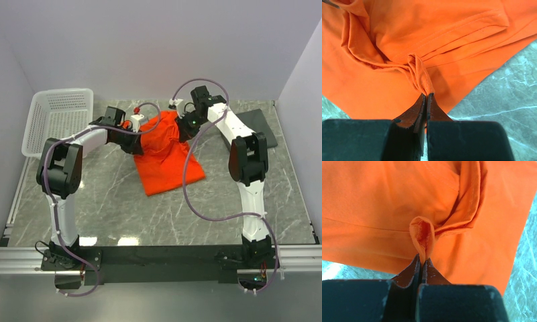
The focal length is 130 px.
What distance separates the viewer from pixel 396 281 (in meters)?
0.075

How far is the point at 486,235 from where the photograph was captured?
0.671 ft

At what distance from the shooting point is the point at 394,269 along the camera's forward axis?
6.58 inches

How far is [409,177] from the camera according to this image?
0.153 meters

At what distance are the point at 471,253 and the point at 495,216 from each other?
74 mm

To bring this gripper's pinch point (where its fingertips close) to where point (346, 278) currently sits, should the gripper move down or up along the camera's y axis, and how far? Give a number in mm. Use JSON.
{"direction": "down", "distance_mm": 27}

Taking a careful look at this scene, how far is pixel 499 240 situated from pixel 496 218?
3.7 cm

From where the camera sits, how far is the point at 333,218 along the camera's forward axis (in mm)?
136

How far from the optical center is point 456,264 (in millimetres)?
181

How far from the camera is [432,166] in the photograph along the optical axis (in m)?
0.163

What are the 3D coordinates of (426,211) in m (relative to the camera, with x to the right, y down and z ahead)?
(-0.003, -0.039, 0.165)

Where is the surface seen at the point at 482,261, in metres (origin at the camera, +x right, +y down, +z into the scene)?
(0.083, 0.030, 0.204)

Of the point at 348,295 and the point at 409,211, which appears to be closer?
the point at 348,295

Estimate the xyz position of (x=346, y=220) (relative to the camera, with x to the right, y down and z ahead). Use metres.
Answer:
(-0.089, -0.023, 0.140)

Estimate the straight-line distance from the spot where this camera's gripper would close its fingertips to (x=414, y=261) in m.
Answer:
0.030

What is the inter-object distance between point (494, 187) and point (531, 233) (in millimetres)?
154

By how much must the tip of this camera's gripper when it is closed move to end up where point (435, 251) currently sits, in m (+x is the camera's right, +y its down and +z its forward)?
(0.015, -0.006, 0.020)

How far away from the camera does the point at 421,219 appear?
13.1 centimetres

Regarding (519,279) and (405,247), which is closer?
(405,247)

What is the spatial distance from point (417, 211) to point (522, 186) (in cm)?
18.8

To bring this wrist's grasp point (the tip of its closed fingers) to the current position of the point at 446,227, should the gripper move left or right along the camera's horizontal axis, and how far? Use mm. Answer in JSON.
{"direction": "right", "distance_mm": 24}

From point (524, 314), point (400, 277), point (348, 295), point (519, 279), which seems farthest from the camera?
point (524, 314)

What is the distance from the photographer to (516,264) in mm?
267

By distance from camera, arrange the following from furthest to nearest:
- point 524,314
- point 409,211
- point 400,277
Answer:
1. point 524,314
2. point 409,211
3. point 400,277

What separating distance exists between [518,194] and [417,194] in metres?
0.172

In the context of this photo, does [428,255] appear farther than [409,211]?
No

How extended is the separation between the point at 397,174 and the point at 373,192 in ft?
0.115
